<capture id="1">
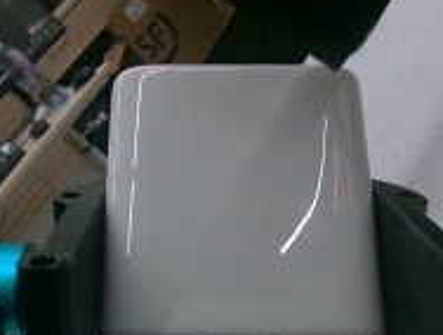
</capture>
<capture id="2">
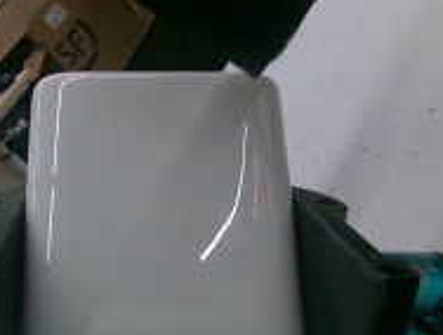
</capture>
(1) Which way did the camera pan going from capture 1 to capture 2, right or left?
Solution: right
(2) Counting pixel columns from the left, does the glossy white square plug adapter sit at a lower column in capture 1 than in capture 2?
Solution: no
